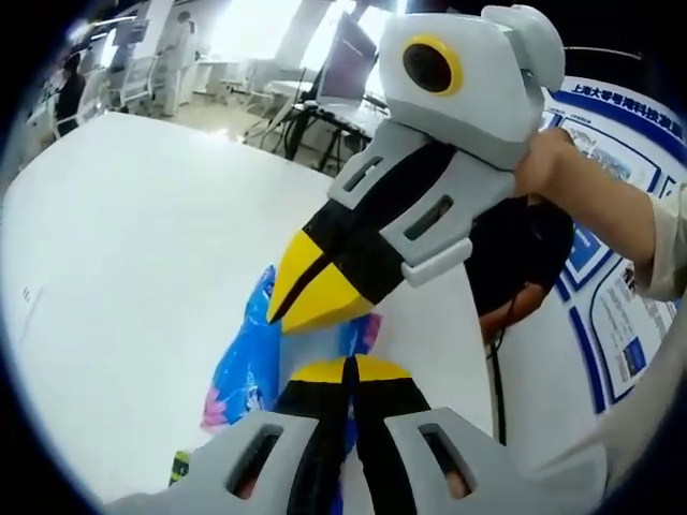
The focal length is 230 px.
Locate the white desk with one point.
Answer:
(141, 236)

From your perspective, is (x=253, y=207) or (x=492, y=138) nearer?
(x=492, y=138)

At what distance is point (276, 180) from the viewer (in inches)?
13.55

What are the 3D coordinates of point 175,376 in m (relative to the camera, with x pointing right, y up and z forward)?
(-0.135, -0.093, 0.116)

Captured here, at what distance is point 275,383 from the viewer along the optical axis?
0.343 feet

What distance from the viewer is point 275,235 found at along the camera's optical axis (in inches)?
10.36

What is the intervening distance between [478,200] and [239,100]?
14.182 feet

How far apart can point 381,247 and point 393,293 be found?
7.91 inches

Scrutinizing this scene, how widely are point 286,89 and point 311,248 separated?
79.02 inches

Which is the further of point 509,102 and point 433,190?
point 433,190

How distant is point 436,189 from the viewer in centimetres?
9.0

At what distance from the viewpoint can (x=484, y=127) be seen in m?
0.066

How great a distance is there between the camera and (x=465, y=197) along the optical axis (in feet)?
0.275

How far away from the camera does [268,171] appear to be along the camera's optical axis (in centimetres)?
35.7

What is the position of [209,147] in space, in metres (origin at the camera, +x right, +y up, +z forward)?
(-0.273, 0.208, 0.338)

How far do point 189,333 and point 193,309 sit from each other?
0.076 ft

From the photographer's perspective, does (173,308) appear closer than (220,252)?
Yes

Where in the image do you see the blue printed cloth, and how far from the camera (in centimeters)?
(249, 359), 10.5 centimeters

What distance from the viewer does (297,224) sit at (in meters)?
0.293
